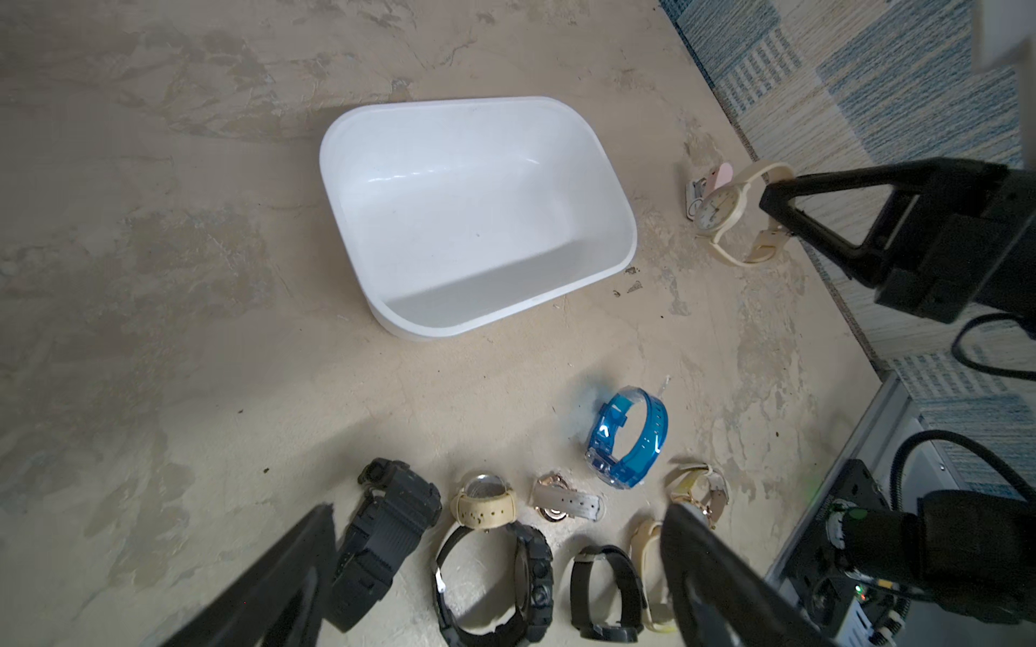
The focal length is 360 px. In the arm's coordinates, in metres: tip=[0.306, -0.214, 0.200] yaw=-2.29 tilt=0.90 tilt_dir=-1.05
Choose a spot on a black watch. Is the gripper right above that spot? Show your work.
Black watch: at (397, 513)
Spot straight below the gripper: (415, 489)
Offset right in the picture ≈ -0.010 m
Offset up in the picture ≈ -0.010 m
Picture right, in the arm's axes = (cos(yaw), sin(yaw)) = (cos(-2.29), sin(-2.29)) = (-0.659, -0.752)
Picture up, in the arm's axes = (-sin(yaw), cos(yaw)) = (0.752, -0.659)
Move = offset right · picture right + offset up · picture up = -0.010 · (-0.659, -0.752) + (-0.010) · (0.752, -0.659) = (-0.001, 0.014) m
New position = tip + move = (0.306, -0.214) + (-0.001, 0.014) = (0.305, -0.200) m
Length of the move = √((-0.001)² + 0.014²) = 0.014 m
Lined up (within 0.02 m)? 0.014 < 0.02, so yes
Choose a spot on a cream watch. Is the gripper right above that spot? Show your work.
Cream watch: at (768, 243)
Spot straight below the gripper: (415, 489)
Offset right in the picture ≈ 0.220 m
Offset up in the picture ≈ 0.149 m
Picture right, in the arm's axes = (cos(yaw), sin(yaw)) = (cos(-2.29), sin(-2.29)) = (-0.659, -0.752)
Picture up, in the arm's axes = (-sin(yaw), cos(yaw)) = (0.752, -0.659)
Move = offset right · picture right + offset up · picture up = 0.220 · (-0.659, -0.752) + 0.149 · (0.752, -0.659) = (-0.033, -0.264) m
New position = tip + move = (0.306, -0.214) + (-0.033, -0.264) = (0.273, -0.478) m
Length of the move = √((-0.033)² + (-0.264)²) = 0.266 m
Lined up (within 0.02 m)? 0.266 ≥ 0.02, so no
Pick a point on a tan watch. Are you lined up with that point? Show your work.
Tan watch: at (483, 508)
Spot straight below the gripper: (415, 489)
Offset right in the picture ≈ 0.043 m
Offset up in the picture ≈ -0.011 m
Picture right, in the arm's axes = (cos(yaw), sin(yaw)) = (cos(-2.29), sin(-2.29)) = (-0.659, -0.752)
Picture up, in the arm's axes = (-sin(yaw), cos(yaw)) = (0.752, -0.659)
Move = offset right · picture right + offset up · picture up = 0.043 · (-0.659, -0.752) + (-0.011) · (0.752, -0.659) = (-0.037, -0.025) m
New position = tip + move = (0.306, -0.214) + (-0.037, -0.025) = (0.269, -0.239) m
Length of the move = √((-0.037)² + (-0.025)²) = 0.045 m
Lined up (within 0.02 m)? 0.045 ≥ 0.02, so no
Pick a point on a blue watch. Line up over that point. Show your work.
Blue watch: at (620, 473)
Spot straight below the gripper: (415, 489)
Offset right in the picture ≈ 0.154 m
Offset up in the picture ≈ 0.007 m
Picture right, in the arm's axes = (cos(yaw), sin(yaw)) = (cos(-2.29), sin(-2.29)) = (-0.659, -0.752)
Picture up, in the arm's axes = (-sin(yaw), cos(yaw)) = (0.752, -0.659)
Move = offset right · picture right + offset up · picture up = 0.154 · (-0.659, -0.752) + 0.007 · (0.752, -0.659) = (-0.096, -0.120) m
New position = tip + move = (0.306, -0.214) + (-0.096, -0.120) = (0.210, -0.334) m
Length of the move = √((-0.096)² + (-0.120)²) = 0.154 m
Lined up before moving (within 0.02 m)? 0.154 ≥ 0.02, so no
